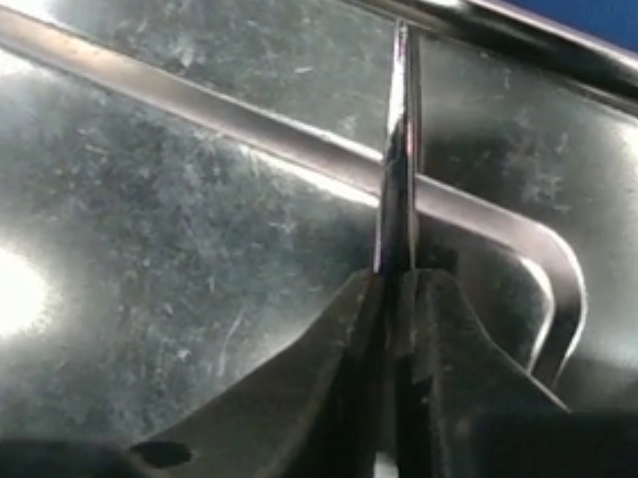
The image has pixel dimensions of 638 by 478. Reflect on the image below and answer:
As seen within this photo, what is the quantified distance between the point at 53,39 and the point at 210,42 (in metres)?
0.029

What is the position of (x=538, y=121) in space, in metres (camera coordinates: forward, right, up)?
(0.144, 0.036, 0.019)

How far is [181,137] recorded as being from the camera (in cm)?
16.0

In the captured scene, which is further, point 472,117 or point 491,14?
point 472,117

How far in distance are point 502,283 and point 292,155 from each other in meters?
0.042

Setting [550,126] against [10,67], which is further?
[10,67]

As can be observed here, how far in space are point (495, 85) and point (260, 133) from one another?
0.041 m

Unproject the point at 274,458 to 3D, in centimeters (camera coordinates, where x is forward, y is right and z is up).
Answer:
(7.4, -0.3, -1.8)

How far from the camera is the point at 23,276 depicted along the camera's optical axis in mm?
173

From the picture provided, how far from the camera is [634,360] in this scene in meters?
0.149

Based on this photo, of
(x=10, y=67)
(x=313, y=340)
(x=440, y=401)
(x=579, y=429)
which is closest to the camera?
(x=579, y=429)

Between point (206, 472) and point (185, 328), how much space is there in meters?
0.100

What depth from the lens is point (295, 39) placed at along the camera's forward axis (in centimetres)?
15.1

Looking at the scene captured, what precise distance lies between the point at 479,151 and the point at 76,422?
91mm

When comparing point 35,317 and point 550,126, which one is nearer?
point 550,126

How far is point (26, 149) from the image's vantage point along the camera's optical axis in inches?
6.59

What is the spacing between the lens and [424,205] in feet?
0.500

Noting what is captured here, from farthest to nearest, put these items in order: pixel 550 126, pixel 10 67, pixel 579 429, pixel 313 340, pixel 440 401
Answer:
pixel 10 67 → pixel 550 126 → pixel 313 340 → pixel 440 401 → pixel 579 429

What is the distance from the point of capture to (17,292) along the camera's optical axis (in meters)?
0.174

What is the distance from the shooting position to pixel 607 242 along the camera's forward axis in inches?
5.76

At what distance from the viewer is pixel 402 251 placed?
0.492 ft

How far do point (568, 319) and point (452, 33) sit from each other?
0.063 metres

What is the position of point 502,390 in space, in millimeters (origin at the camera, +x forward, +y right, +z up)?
(90, 19, -15)
